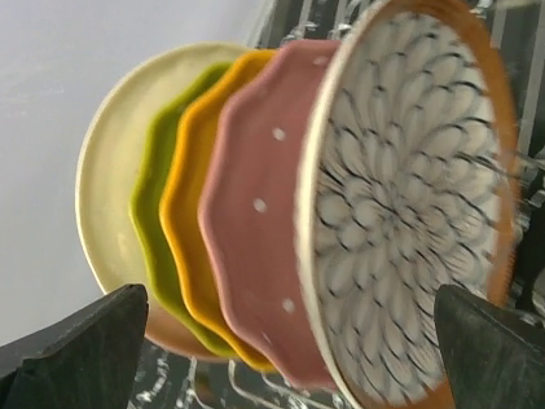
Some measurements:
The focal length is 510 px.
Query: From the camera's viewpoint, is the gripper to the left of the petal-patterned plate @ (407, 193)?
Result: Yes.
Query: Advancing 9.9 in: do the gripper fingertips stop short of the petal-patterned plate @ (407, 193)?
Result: No.
